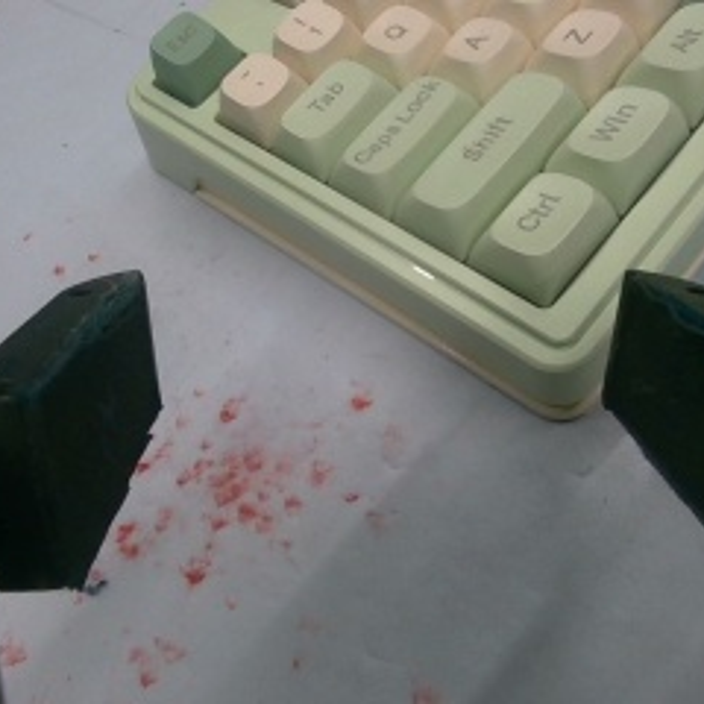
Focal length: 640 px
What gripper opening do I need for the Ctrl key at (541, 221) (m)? That'd be about 0.022 m.
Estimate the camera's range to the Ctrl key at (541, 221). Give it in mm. About 112 mm.
